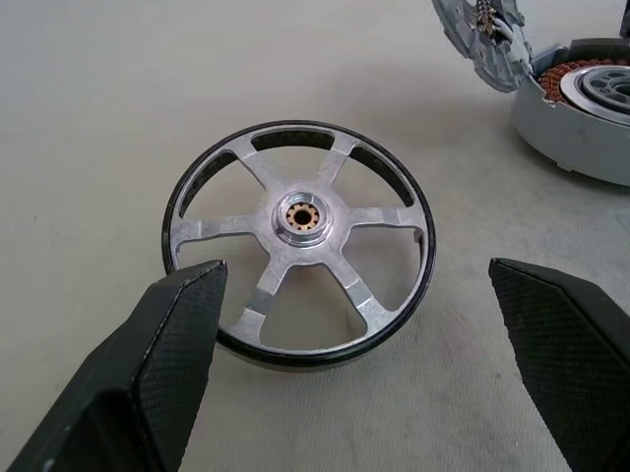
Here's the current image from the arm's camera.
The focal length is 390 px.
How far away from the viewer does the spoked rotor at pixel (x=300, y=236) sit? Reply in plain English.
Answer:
By my estimate, the spoked rotor at pixel (x=300, y=236) is 9.1 cm from the camera.
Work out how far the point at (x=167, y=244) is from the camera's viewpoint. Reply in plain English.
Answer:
The estimated depth of the point at (x=167, y=244) from the camera is 8.8 cm.
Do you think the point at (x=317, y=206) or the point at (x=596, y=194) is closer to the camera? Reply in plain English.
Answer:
Of the point at (x=596, y=194) and the point at (x=317, y=206), the one nearer the lens is the point at (x=317, y=206).
